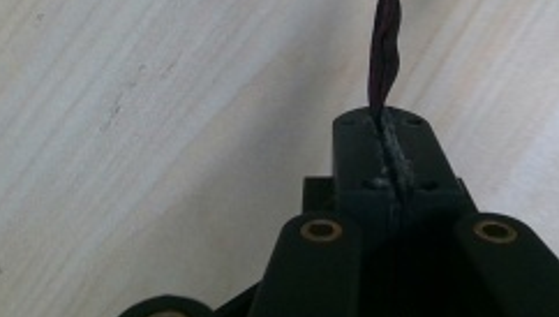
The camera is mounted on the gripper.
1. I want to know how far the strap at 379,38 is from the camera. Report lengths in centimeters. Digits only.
13
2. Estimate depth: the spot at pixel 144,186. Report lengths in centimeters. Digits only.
14
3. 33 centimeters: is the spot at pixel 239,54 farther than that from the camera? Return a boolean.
False
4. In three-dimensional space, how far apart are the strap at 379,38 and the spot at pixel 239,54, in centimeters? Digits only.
4
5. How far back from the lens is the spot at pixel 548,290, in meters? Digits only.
0.06
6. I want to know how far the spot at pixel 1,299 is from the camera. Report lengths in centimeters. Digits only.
15
